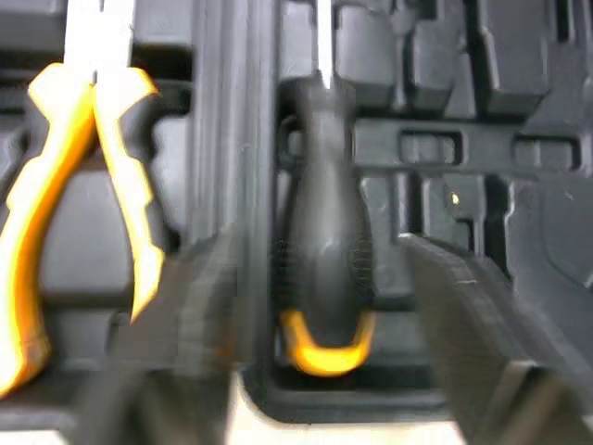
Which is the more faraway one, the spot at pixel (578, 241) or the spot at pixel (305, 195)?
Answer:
The spot at pixel (578, 241)
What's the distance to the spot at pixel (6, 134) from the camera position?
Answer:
0.119 meters
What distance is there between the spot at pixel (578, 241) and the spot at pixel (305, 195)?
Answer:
0.106 meters
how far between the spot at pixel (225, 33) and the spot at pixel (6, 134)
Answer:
0.080 meters
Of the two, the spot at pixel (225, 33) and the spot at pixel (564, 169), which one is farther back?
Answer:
The spot at pixel (564, 169)
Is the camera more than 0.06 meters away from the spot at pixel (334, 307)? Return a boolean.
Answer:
True
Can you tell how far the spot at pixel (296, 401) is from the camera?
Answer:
0.111 meters
